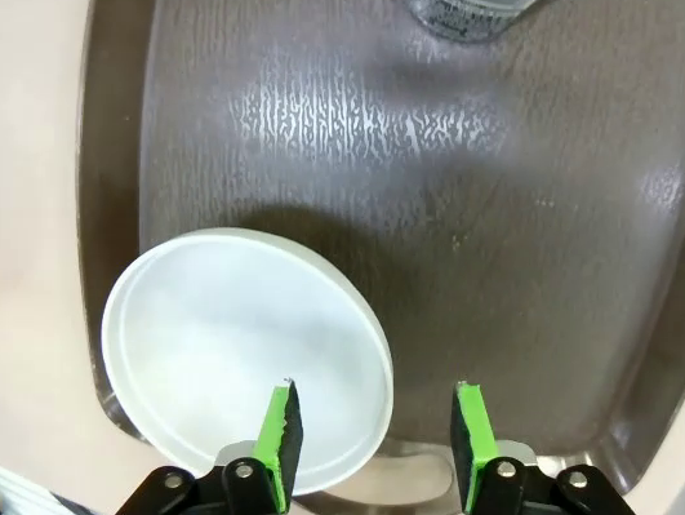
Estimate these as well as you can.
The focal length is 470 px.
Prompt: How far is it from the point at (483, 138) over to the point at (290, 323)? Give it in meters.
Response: approximately 0.106 m

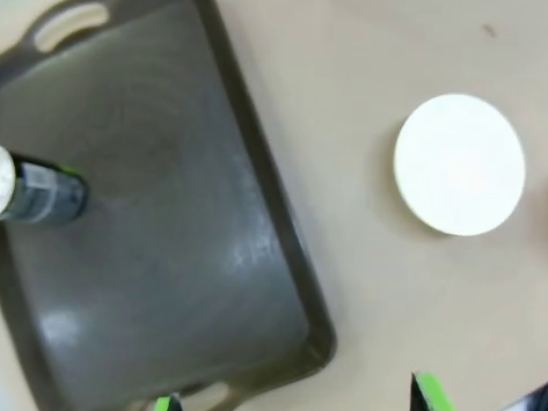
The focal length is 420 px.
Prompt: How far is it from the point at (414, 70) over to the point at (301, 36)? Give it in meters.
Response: approximately 0.113 m

